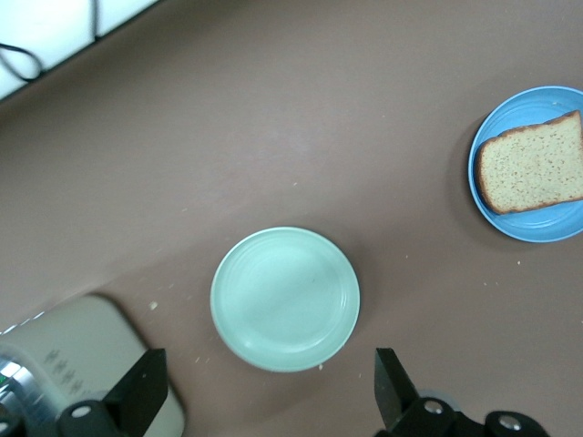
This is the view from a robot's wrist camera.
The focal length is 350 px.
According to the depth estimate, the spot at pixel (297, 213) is 48.1 cm from the camera.
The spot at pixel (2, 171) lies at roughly 48.2 cm from the camera.
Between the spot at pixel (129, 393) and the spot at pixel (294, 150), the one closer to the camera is the spot at pixel (129, 393).
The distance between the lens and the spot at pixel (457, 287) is 48.7 cm.
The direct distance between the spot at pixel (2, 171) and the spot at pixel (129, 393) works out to 52.0 cm.
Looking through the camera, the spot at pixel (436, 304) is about 49.0 cm away.
